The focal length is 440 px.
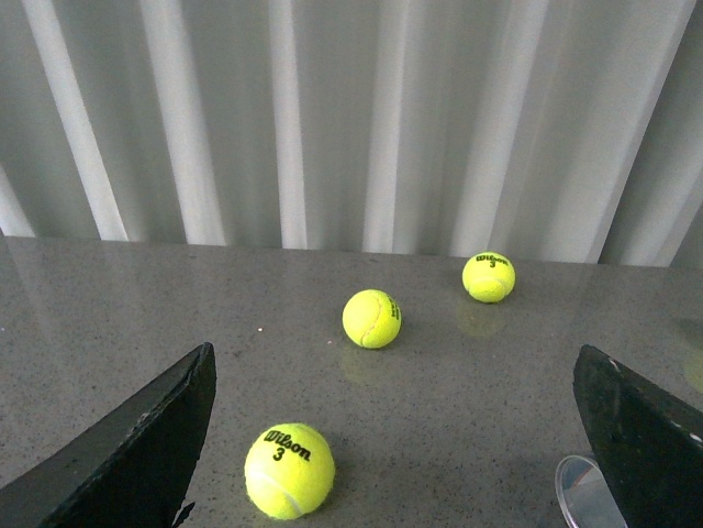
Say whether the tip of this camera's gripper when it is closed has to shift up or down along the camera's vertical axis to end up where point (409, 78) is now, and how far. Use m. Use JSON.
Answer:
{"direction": "up", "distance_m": 0.270}

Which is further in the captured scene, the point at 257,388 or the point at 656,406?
the point at 257,388

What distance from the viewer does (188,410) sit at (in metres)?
0.09

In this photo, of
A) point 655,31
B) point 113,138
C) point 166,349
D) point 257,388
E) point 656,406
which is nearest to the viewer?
point 656,406

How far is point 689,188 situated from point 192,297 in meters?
0.73

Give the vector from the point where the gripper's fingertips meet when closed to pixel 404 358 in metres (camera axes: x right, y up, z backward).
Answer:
(0.052, -0.078, -0.398)

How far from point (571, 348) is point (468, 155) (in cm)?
30.1

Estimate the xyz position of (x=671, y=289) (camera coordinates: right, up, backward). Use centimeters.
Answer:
(49.4, -3.0, -66.9)

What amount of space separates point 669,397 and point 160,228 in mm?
760

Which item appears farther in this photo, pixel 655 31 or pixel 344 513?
pixel 655 31

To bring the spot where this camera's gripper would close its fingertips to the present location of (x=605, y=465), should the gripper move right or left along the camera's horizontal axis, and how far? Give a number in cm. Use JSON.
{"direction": "right", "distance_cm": 4.3}

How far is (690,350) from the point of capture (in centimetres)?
54.3

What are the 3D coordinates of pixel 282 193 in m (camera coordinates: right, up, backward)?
(-0.104, 0.118, -0.670)

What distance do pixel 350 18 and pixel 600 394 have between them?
0.57 metres

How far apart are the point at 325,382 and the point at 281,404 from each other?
0.172 feet

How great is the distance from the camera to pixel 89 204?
69.5 cm

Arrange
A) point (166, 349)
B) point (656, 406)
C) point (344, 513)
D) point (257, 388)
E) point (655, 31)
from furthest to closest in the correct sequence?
1. point (655, 31)
2. point (166, 349)
3. point (257, 388)
4. point (344, 513)
5. point (656, 406)

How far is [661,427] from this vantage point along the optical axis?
0.244 ft

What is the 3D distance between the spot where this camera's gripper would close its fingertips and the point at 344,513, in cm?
29.6

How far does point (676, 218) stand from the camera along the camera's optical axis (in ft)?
2.19

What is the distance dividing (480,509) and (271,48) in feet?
1.82

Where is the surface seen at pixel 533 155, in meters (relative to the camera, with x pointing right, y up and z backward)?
(0.267, 0.168, -0.638)

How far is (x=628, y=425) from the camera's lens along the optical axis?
0.269 ft

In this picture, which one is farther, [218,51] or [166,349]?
[218,51]

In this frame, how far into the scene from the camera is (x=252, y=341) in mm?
510

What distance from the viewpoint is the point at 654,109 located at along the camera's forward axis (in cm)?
59.9

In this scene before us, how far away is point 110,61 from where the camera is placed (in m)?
0.58
